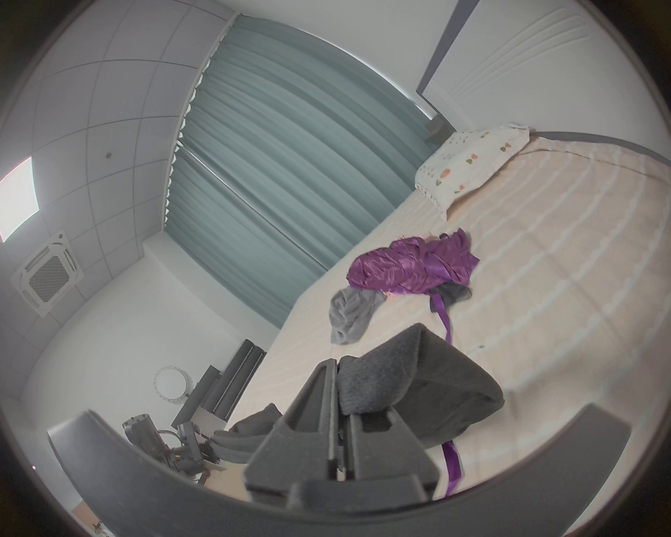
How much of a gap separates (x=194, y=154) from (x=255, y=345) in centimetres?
279.8

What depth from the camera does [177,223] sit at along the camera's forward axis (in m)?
2.270

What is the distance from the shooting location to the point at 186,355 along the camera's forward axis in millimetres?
2056

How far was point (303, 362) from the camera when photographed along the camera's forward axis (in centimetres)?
72.2

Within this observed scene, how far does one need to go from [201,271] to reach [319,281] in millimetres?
2273

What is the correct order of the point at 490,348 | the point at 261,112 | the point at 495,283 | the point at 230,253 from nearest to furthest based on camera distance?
the point at 490,348 < the point at 495,283 < the point at 261,112 < the point at 230,253

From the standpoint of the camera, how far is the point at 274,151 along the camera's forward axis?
1.456m

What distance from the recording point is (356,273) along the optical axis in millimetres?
591

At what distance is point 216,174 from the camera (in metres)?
1.689

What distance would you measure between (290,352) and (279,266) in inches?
56.15

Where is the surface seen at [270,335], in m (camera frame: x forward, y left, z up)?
(2.837, 1.083, -1.110)

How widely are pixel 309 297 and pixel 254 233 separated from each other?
3.616 feet

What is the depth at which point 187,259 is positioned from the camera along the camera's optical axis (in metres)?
2.526

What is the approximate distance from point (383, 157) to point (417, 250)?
4.062ft

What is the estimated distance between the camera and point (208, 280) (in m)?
2.606

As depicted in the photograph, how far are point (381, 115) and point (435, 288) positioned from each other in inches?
57.46

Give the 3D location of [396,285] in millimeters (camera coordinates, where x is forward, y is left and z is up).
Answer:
(513, -181, -49)

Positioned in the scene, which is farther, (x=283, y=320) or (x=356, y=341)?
(x=283, y=320)

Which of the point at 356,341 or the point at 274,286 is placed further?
the point at 274,286

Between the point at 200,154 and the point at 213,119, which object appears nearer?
the point at 213,119

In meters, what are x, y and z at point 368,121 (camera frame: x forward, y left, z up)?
(1.180, -0.263, 1.173)

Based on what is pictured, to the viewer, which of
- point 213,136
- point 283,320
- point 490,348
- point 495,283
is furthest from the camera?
point 283,320

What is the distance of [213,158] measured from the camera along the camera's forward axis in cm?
158.8
